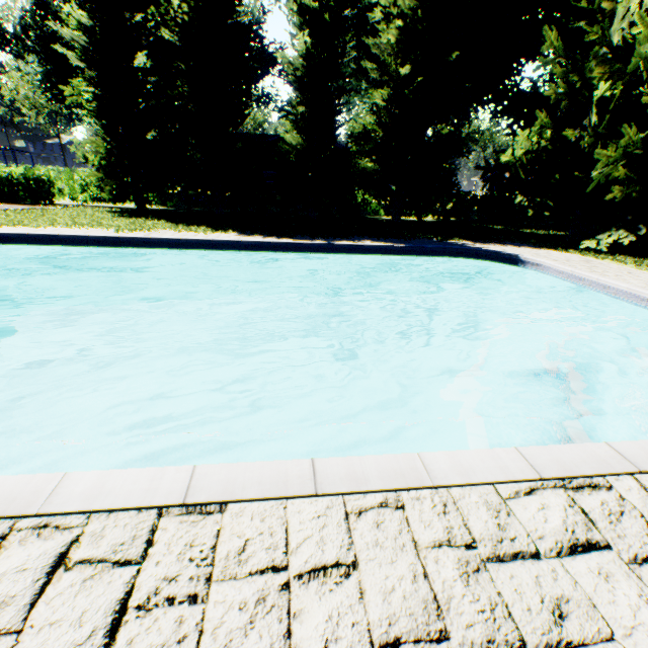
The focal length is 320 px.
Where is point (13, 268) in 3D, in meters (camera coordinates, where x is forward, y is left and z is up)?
(10.58, 10.13, 1.80)

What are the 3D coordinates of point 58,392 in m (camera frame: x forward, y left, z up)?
(7.30, 5.99, -1.54)

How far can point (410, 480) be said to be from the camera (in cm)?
229

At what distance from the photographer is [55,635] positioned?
1.46 meters

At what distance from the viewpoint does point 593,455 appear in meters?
2.61

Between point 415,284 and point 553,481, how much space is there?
1065 centimetres

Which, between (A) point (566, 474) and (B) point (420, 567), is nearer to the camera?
(B) point (420, 567)

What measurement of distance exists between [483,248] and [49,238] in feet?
49.3

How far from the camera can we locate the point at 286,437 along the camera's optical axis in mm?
5973

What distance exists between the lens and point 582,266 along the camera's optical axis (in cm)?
1011

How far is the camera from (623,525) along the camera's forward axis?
6.89 feet

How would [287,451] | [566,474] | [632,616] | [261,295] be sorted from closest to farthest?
[632,616]
[566,474]
[287,451]
[261,295]

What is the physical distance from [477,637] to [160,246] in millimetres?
11922

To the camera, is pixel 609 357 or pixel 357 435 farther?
pixel 609 357

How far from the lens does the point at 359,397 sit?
7.09 meters

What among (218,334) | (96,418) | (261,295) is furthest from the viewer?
(261,295)

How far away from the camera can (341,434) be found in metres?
6.04

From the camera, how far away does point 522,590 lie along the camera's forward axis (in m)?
1.73

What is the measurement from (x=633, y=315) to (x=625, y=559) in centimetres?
840

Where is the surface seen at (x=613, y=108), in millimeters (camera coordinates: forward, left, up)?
(10930, -9751, 7258)

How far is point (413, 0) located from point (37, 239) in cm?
1907

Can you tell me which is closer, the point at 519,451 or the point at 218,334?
the point at 519,451

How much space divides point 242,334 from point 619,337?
33.3ft
